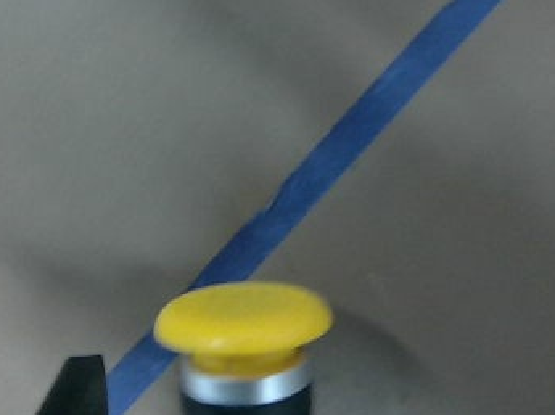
TCP correction for the yellow button seen at x=242, y=328 = 18 millimeters left; 11 millimeters up
